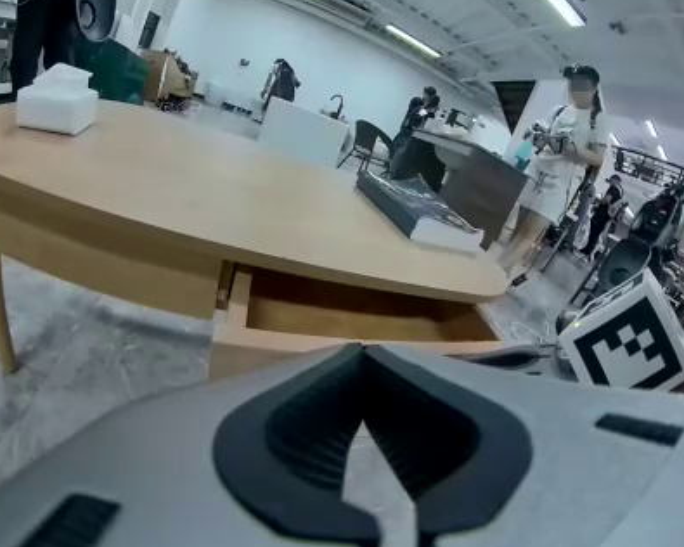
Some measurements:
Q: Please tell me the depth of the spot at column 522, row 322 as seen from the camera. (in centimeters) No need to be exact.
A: Roughly 143 centimeters.
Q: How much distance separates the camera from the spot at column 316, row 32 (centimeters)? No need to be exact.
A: Roughly 329 centimeters from the viewpoint.
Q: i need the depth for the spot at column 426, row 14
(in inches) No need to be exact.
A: The depth is 113 inches.
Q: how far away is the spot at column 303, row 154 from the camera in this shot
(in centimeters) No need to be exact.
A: The depth is 221 centimeters.
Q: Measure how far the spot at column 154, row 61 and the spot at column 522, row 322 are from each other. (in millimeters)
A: I'd say 4707 millimeters.
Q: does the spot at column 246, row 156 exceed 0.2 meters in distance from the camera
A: yes
